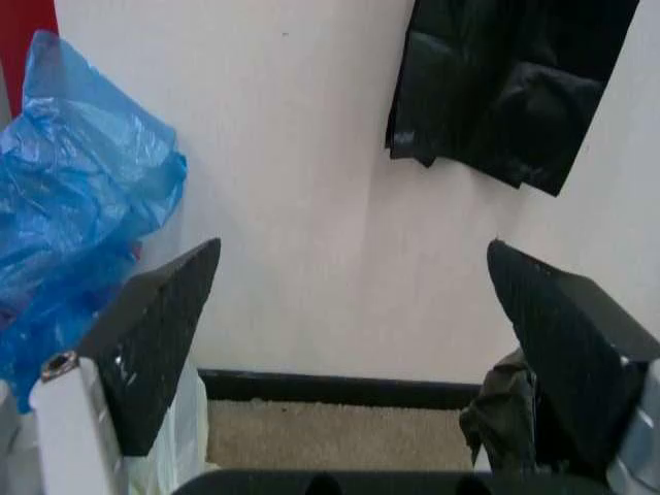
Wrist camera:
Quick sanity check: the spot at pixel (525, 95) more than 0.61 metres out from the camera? No
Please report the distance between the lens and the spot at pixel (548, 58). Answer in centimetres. ~43.8 centimetres
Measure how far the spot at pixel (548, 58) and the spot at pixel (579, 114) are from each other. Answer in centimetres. ~7.0 centimetres
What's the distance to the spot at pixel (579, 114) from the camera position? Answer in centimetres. ~43.8 centimetres
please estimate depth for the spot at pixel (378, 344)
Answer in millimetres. ~647 millimetres
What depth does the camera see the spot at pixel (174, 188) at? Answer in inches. ~18.6 inches
